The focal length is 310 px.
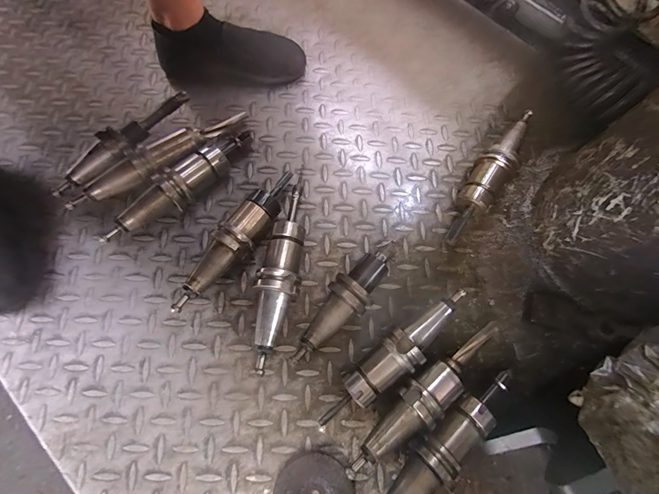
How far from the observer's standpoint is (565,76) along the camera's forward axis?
54.7 cm

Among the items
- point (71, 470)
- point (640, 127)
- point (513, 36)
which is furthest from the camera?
point (513, 36)

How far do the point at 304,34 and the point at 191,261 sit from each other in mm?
471

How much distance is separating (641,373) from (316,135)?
481 mm

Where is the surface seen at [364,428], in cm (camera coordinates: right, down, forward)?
(4.5, 23.5, 40.4)

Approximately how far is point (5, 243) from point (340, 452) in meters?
0.534

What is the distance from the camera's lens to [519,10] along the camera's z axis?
0.613 metres

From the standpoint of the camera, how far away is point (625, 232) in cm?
34.4

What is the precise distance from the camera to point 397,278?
0.461 meters

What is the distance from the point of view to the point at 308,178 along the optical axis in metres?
0.500

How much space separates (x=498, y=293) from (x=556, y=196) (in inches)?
6.19

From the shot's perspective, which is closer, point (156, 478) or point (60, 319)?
point (156, 478)

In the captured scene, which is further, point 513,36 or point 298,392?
point 513,36

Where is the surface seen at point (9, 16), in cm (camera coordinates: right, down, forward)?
(-53.1, -38.3, 51.9)

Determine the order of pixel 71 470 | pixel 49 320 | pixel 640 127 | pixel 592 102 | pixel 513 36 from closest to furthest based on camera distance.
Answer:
pixel 640 127 → pixel 71 470 → pixel 49 320 → pixel 592 102 → pixel 513 36

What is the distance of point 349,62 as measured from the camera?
1.866 feet

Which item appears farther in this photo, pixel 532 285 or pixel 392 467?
pixel 532 285

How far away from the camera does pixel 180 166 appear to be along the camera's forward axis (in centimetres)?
44.2

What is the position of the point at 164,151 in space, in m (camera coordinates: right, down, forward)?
(-0.238, -0.138, 0.450)

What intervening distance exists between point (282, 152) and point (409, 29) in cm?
36.7

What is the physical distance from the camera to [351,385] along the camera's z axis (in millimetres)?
378

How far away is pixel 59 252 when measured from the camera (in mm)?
448

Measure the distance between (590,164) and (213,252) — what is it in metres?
0.487
